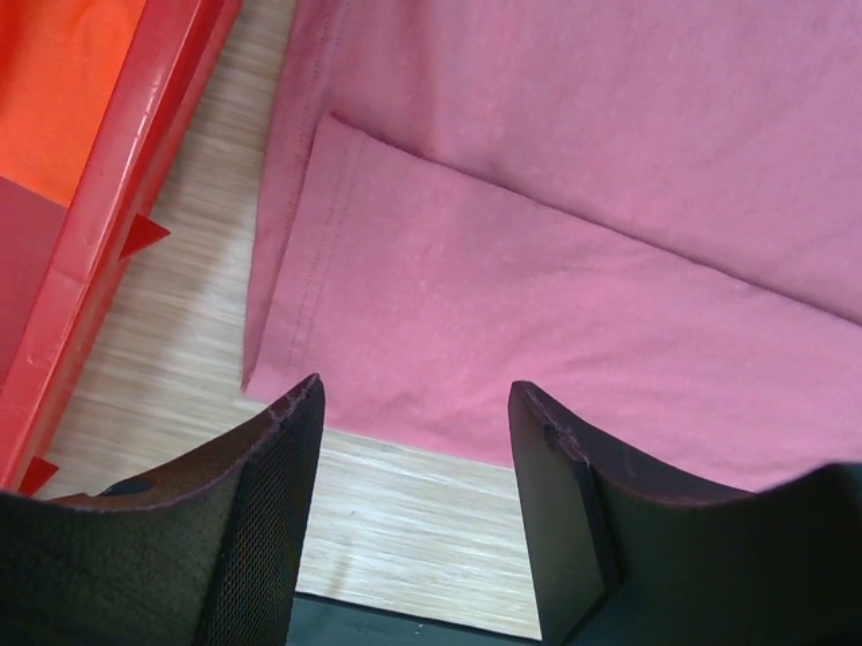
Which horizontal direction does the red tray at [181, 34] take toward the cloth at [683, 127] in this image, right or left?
right
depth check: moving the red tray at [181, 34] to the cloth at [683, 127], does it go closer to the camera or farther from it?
farther
